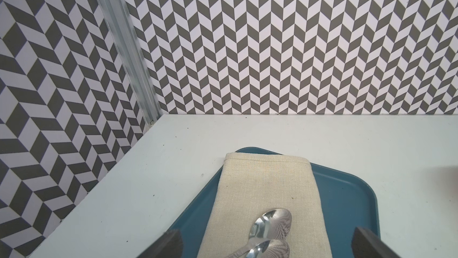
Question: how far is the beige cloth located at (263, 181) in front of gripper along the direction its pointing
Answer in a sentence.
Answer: The axial distance from the jaws to the beige cloth located at (263, 181) is 137 mm.

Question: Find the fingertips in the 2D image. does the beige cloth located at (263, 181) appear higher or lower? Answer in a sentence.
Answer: The beige cloth located at (263, 181) is higher in the 2D image.

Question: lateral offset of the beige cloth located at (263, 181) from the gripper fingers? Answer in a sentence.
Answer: Lining my fingers up with the beige cloth located at (263, 181) takes a sideways move of 14 mm right.

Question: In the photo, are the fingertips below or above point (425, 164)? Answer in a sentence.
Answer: In the photo, the fingertips are below point (425, 164).

